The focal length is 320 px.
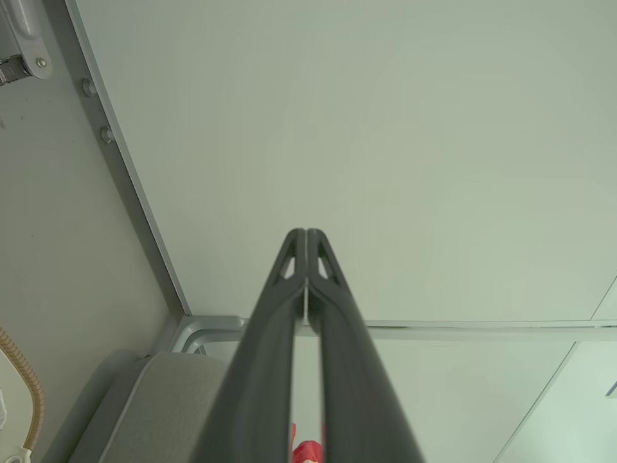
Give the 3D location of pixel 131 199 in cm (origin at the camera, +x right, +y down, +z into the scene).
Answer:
(-45.1, -8.2, 77.4)

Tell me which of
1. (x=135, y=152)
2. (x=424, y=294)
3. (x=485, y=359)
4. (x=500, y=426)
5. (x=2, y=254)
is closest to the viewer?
(x=2, y=254)

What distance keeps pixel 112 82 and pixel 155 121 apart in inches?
4.03

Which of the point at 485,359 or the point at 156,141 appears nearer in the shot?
the point at 156,141

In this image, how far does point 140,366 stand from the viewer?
73.3 centimetres

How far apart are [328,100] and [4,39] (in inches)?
21.33

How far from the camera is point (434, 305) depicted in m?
0.843

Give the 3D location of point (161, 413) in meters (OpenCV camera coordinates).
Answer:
(-0.286, 0.356, 0.600)

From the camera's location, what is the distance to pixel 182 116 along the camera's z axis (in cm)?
59.7

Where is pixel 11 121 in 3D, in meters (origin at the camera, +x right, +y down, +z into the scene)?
(-0.480, -0.177, 0.462)

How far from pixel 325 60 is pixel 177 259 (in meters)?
0.590

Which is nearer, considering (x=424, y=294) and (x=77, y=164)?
(x=77, y=164)

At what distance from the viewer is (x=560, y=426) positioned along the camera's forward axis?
1.094 m

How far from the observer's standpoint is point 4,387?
1.157 feet

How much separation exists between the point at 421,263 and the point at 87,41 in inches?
32.84

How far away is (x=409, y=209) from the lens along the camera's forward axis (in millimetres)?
685

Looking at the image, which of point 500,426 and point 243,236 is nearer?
point 243,236

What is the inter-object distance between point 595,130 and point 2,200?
3.305 feet

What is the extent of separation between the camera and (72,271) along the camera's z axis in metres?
0.588

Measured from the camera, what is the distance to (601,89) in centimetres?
51.2

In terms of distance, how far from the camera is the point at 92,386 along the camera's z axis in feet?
2.075

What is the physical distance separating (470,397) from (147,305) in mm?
1070

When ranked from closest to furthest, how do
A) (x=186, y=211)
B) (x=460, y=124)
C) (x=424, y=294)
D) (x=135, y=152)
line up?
(x=460, y=124) → (x=135, y=152) → (x=186, y=211) → (x=424, y=294)
